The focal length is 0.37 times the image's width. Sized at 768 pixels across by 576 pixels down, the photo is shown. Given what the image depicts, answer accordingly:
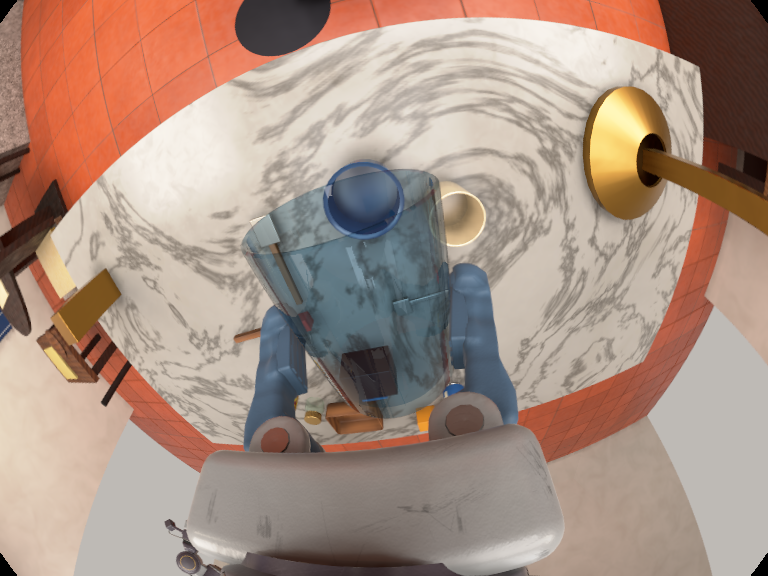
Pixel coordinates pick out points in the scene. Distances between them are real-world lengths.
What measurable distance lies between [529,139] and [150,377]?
3.731 ft

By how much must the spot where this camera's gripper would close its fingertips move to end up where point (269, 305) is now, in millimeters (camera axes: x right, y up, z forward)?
(-212, -26, 378)

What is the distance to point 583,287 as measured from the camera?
19.69 inches

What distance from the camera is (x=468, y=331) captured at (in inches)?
3.30

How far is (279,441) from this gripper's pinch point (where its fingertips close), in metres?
0.072

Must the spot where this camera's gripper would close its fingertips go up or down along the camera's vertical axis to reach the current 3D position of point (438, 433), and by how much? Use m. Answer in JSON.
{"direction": "down", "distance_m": 0.027}

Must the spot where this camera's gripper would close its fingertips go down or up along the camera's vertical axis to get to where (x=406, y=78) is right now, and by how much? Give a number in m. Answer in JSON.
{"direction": "up", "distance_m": 0.289}

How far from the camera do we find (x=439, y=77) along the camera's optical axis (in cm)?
30.3

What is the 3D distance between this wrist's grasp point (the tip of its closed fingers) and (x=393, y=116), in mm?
322

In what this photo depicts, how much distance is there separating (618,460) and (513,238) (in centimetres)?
536.6

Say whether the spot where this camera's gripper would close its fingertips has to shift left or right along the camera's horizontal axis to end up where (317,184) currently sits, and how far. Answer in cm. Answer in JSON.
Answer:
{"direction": "left", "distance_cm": 9.2}

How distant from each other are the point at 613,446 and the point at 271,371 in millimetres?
5711

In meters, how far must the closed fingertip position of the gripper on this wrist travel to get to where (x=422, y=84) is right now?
0.343

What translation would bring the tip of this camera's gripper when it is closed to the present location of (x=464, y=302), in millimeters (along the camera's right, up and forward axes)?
(33, 2, -26)

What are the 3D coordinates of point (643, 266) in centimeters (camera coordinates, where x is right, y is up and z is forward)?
(62.8, 5.2, 47.3)

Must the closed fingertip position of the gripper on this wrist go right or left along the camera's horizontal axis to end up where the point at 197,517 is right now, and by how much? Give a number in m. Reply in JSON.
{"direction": "left", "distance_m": 0.032}

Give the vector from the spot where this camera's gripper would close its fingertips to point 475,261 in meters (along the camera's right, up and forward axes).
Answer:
(0.162, 0.052, 0.340)

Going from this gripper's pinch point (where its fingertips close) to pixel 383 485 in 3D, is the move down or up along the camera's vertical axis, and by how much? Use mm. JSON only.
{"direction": "down", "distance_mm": 25}

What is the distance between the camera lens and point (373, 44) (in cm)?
27.5

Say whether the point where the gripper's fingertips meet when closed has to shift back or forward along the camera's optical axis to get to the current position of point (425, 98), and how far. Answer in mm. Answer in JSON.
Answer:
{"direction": "forward", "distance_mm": 198}
